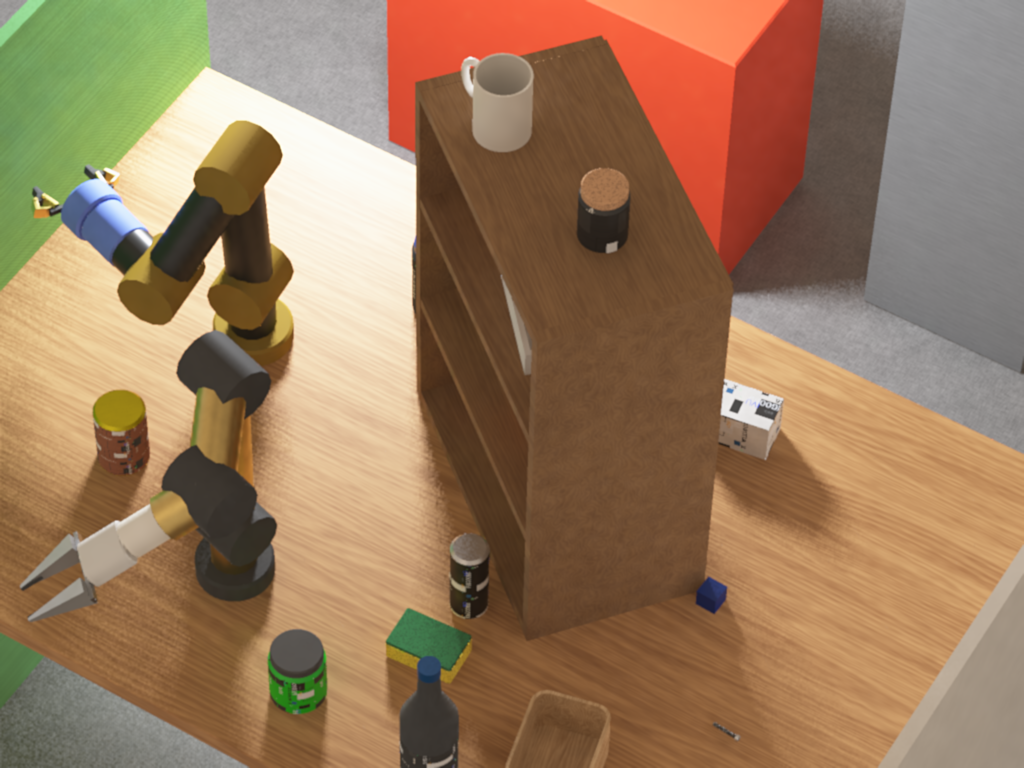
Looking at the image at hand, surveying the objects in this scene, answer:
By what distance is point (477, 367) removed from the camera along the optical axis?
5.06 m

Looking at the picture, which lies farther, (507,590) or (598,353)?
(507,590)

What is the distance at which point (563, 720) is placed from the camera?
495.0 cm

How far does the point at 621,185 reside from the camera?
15.049 ft

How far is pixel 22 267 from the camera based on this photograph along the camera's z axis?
545.4cm

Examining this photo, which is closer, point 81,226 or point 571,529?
point 571,529

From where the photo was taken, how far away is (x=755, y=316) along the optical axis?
21.690 feet

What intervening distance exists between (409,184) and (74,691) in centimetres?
111.1

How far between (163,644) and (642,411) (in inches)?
30.47

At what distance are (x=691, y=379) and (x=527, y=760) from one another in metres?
0.58

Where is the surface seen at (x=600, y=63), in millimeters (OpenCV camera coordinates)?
(115, -417, 4847)

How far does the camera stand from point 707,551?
16.552 ft

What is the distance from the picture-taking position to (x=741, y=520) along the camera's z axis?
519.0 centimetres

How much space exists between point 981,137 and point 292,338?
140.1cm

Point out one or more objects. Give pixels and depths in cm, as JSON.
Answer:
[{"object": "sponge", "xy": [428, 640], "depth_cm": 501.3}, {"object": "jar", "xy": [297, 671], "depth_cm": 490.2}]

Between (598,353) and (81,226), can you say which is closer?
(598,353)

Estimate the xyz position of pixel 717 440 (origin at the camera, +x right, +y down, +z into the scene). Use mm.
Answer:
(267, 74, 4851)

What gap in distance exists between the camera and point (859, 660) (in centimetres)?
504.7
